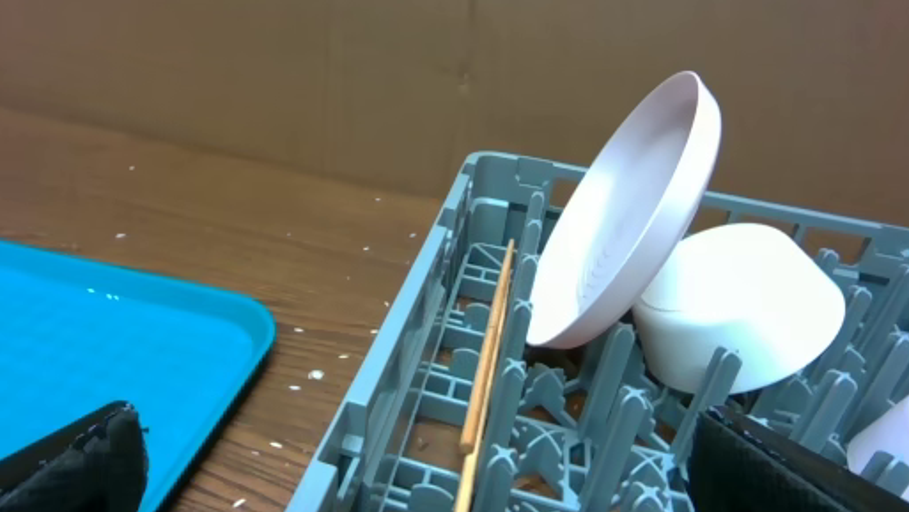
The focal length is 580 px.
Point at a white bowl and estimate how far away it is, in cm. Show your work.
Location: (743, 296)
Edge pixels: (665, 383), (799, 249)
Size in pixels = √((799 − 665)² + (383 − 249)²) = 190 px
Physical size ≈ 10.8 cm
Depth = focal length × physical size / size in pixels = 580 × 10.8 / 190 = 33.0 cm
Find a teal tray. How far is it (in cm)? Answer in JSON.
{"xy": [15, 333], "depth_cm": 37.3}
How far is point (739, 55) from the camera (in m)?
0.519
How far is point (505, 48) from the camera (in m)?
0.574
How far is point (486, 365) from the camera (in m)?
0.346
